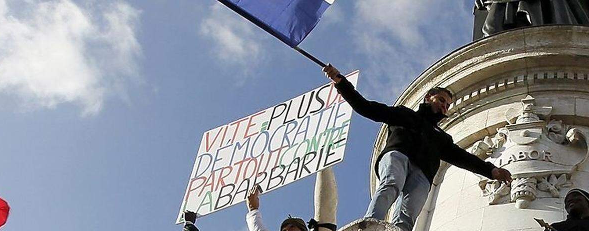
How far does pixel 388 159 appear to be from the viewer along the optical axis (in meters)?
10.5

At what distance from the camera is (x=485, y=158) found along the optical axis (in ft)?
47.1

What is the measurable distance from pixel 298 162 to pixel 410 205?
2.98m

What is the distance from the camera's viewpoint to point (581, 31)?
611 inches

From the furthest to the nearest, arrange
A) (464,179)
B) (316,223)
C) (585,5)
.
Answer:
(585,5)
(464,179)
(316,223)

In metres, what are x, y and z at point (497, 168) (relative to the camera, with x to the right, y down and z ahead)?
(1.84, 0.48, 10.99)

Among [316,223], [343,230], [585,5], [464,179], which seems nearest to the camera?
[343,230]

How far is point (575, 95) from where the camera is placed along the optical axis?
49.6 ft

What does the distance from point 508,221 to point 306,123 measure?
2568 mm

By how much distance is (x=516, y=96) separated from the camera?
1530cm

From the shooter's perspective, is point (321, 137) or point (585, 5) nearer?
point (321, 137)

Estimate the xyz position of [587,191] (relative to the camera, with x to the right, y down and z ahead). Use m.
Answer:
(3.27, 0.85, 13.43)

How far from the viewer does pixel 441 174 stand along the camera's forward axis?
14.9 metres

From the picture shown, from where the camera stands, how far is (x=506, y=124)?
14.7m

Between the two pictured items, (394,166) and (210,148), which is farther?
(210,148)

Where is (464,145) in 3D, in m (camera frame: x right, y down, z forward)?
(2.11, 0.37, 14.99)

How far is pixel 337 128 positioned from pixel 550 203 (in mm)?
2451

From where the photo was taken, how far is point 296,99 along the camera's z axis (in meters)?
14.4

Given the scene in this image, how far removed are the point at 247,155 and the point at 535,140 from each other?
3.35 m

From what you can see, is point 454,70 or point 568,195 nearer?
point 568,195

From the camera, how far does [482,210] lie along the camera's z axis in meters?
13.4

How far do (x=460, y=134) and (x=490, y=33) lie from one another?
3120 mm

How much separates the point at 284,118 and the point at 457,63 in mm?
2978
